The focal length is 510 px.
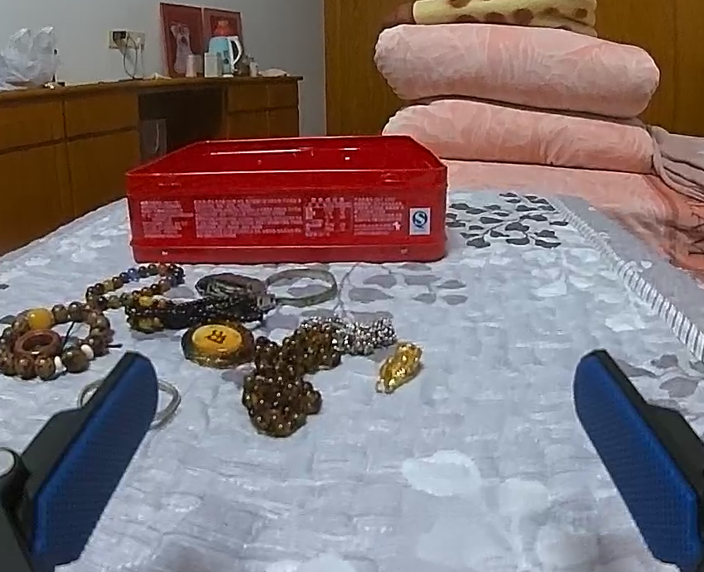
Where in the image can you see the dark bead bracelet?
[282,388]

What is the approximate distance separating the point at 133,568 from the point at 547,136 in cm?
106.2

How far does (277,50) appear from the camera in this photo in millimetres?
3401

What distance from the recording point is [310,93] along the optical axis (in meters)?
3.916

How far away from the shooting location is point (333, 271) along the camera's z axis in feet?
1.177

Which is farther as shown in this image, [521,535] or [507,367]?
[507,367]

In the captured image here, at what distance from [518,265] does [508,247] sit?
38 mm

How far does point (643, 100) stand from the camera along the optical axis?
2.939 feet

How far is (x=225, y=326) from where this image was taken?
25.8cm

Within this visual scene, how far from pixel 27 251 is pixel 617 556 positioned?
18.45 inches

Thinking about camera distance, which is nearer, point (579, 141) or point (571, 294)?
point (571, 294)

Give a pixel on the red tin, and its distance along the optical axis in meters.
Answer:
(286, 202), 0.353 meters

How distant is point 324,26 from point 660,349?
4313 mm

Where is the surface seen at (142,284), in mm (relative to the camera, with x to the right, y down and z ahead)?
(-144, 2, 331)

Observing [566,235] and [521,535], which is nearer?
[521,535]

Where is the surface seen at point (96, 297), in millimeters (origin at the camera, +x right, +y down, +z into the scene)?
(-160, 11, 292)

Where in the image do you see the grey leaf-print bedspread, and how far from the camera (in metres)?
(448,500), 0.155 metres

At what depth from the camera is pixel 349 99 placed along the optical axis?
4.052m

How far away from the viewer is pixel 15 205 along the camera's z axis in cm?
140.9

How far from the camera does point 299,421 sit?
0.649 feet
